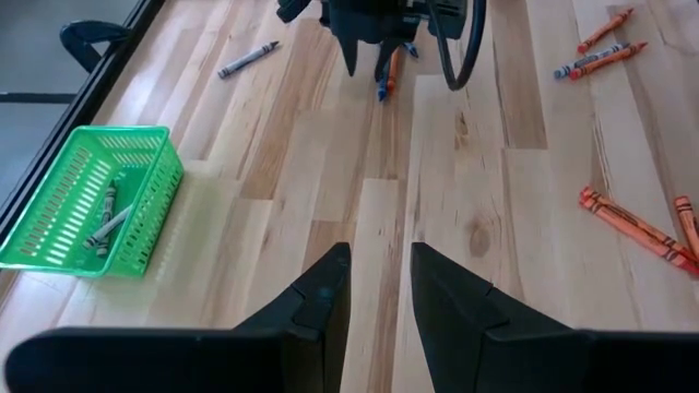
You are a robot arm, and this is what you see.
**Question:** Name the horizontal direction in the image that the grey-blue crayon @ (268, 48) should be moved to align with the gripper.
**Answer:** right

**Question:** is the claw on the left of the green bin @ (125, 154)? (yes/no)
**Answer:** No.

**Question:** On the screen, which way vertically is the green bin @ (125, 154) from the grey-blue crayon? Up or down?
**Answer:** down

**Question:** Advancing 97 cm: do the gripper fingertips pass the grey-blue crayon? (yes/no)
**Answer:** Yes.

